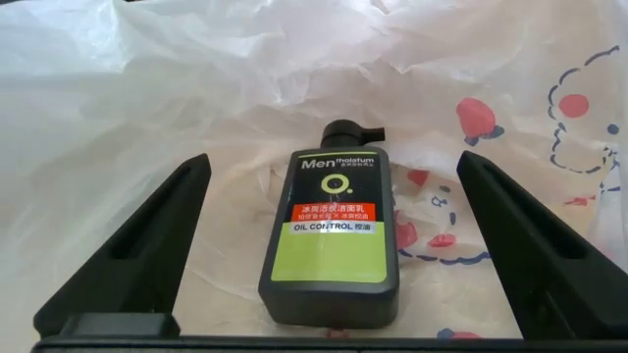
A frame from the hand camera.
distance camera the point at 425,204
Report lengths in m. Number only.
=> 0.192
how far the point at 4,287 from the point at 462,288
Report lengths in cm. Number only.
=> 27.5
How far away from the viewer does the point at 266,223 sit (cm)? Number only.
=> 20.5
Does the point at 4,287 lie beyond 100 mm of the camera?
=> Yes
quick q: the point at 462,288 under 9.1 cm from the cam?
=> No
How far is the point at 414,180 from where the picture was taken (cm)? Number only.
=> 19.9
